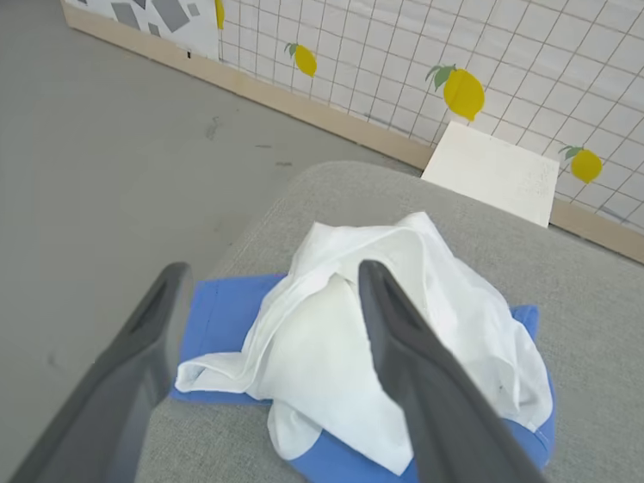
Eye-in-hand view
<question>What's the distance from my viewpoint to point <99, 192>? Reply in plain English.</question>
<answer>In camera coordinates, point <99, 192> has a depth of 80.8 cm.</answer>
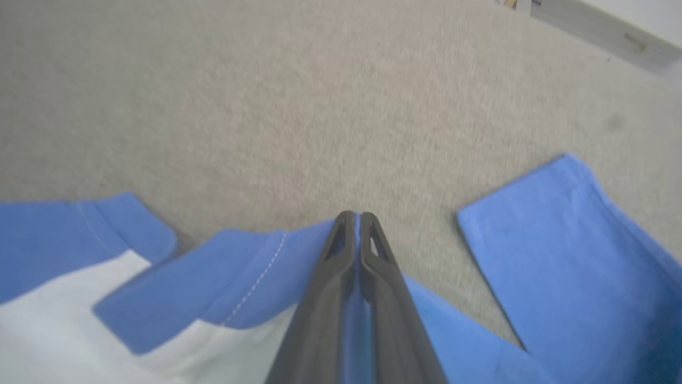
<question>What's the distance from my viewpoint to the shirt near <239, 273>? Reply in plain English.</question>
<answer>In camera coordinates, the shirt near <239, 273> has a depth of 13.0 cm.</answer>
